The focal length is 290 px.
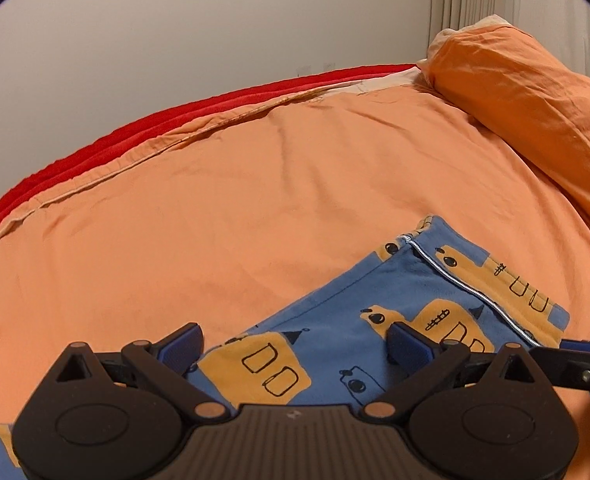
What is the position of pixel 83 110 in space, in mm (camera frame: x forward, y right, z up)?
(881, -878, 551)

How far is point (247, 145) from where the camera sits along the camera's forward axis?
0.987 ft

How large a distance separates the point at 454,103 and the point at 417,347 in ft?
1.515

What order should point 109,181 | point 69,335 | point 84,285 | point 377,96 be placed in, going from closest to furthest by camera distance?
1. point 69,335
2. point 84,285
3. point 109,181
4. point 377,96

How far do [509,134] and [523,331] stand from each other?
30.7cm

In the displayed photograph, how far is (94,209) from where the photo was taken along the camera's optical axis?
239 millimetres

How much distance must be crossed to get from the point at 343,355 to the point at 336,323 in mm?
18

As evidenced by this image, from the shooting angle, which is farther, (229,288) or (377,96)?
(377,96)

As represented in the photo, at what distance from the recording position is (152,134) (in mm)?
356

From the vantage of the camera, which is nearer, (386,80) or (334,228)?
(334,228)

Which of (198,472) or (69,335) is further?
(69,335)

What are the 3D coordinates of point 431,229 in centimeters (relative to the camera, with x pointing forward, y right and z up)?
(17.5, 8.9, 0.8)

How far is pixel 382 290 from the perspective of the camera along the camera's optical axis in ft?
0.517

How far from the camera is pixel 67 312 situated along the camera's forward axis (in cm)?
16.1

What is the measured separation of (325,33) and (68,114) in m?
1.293

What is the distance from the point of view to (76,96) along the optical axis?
82.2 cm

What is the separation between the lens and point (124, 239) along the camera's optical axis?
0.688 feet

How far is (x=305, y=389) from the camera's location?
125 mm

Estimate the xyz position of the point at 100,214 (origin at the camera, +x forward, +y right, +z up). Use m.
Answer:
(0.233, -0.186, 0.027)

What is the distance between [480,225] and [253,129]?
0.265 metres

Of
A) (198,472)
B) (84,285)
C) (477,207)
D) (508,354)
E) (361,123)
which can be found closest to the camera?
(198,472)

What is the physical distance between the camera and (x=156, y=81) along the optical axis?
1.008 metres
